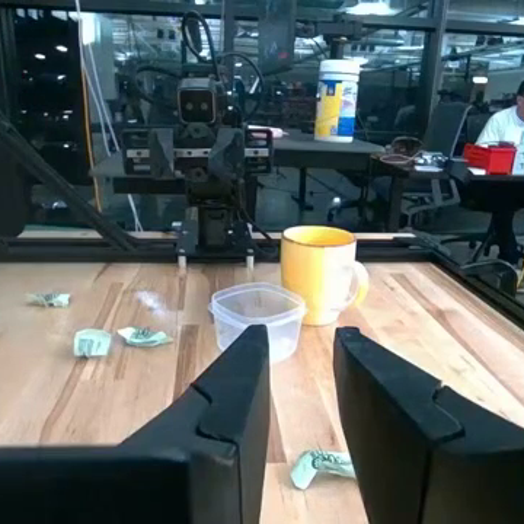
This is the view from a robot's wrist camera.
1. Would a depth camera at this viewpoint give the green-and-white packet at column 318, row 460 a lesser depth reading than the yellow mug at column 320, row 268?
Yes
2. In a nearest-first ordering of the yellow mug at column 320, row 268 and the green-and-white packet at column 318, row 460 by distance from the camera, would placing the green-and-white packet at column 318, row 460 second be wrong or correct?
Wrong
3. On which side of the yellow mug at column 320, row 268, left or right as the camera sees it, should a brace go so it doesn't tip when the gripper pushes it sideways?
Right
